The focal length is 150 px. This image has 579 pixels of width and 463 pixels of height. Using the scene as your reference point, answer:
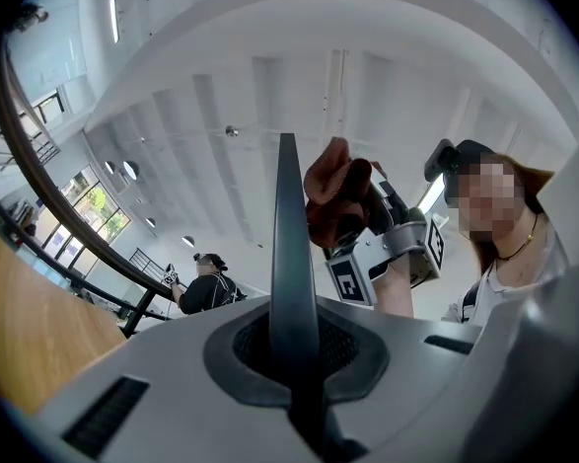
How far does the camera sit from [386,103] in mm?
1394

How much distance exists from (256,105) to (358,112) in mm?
1672

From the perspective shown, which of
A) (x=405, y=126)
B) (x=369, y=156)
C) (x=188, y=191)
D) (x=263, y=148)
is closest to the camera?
(x=405, y=126)

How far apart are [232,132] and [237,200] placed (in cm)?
249.3

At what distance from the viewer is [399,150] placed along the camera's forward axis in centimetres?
178.1

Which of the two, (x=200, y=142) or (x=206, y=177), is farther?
(x=206, y=177)

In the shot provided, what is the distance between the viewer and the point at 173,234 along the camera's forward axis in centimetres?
603.8

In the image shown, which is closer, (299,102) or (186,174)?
(299,102)

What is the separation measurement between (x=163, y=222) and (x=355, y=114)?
8194mm

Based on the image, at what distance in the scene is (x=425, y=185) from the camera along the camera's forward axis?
6.389ft

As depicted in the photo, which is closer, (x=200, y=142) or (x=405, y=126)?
(x=405, y=126)

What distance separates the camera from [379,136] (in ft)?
5.823

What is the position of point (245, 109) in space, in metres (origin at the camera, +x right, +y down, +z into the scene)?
(-0.824, -2.241, 2.195)

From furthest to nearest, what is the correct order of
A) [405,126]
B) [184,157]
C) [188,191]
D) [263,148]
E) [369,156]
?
[188,191] > [184,157] > [263,148] > [369,156] > [405,126]

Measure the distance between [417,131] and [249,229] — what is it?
492.7 cm

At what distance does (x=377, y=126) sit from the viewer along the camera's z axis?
5.513ft

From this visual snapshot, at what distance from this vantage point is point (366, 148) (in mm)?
1985

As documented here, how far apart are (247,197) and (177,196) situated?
308.9 centimetres

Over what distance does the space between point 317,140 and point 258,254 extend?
455.2 cm

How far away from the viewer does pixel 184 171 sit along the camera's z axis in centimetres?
380.1

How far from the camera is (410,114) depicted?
1.350m

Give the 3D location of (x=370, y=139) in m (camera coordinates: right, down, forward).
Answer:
(1.222, -1.369, 1.855)

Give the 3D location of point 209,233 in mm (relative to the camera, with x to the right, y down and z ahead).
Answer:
(-3335, 110, 5832)
